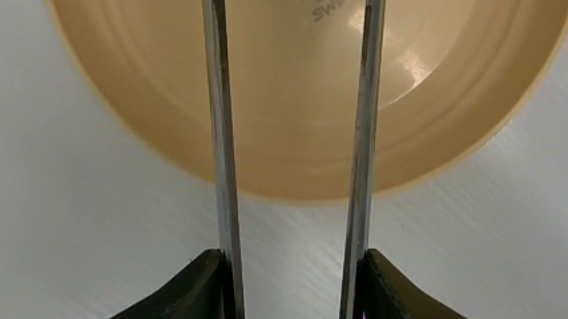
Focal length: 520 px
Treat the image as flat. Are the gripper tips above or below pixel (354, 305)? above
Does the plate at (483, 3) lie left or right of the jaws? right
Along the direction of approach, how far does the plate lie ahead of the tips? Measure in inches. 4.5 in
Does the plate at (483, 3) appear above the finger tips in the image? yes
